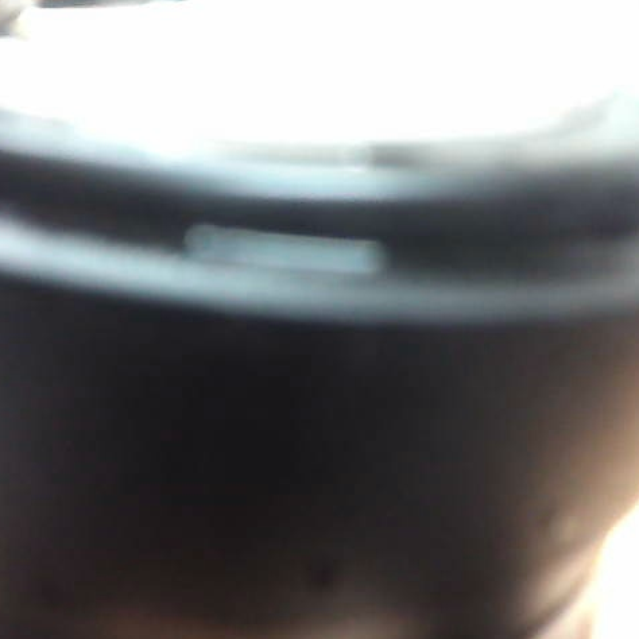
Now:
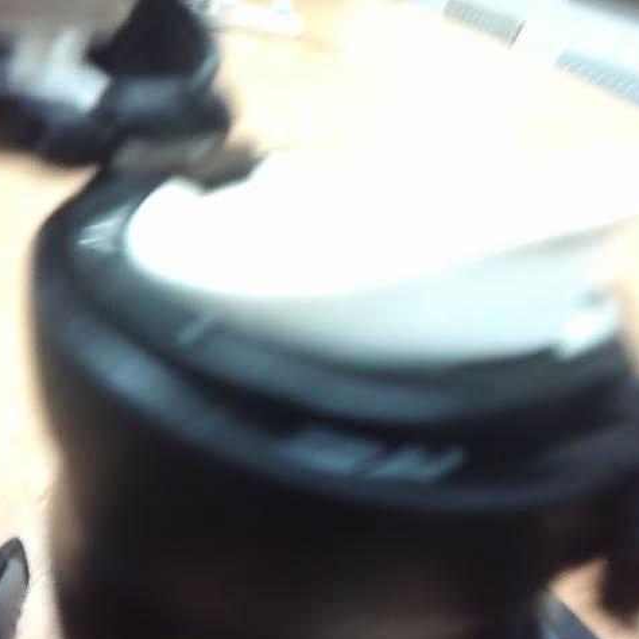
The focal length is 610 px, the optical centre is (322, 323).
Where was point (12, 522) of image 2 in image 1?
out of view
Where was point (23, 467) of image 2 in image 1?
out of view
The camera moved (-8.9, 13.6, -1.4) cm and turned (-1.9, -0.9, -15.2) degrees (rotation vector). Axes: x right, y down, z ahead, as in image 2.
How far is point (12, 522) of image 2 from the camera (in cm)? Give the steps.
In image 1: out of view, so can't triangulate
Estimated depth ≈ 26.2 cm
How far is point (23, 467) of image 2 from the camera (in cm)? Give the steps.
In image 1: out of view, so can't triangulate
Estimated depth ≈ 28.7 cm
